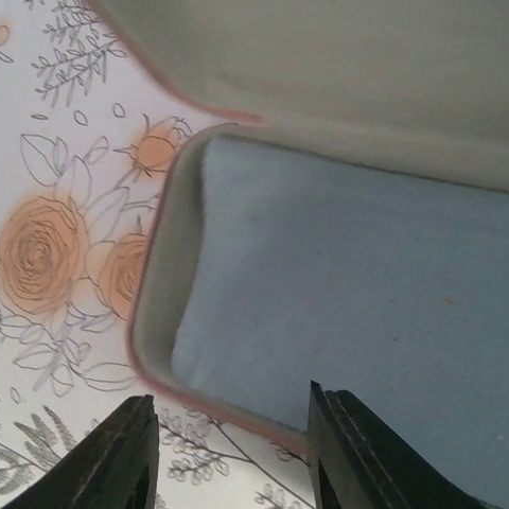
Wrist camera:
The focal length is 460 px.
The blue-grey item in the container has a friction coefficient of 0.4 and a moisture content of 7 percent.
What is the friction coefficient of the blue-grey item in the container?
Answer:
0.4
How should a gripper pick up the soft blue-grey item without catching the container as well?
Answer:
Pinch a fold and lift upward
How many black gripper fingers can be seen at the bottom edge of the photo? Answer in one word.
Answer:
Two
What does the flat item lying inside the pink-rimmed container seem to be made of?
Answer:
Soft fabric
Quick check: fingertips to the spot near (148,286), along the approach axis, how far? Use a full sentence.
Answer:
The forward offset of the spot near (148,286) from the gripper's fingertips along the approach axis is 1.7 inches.
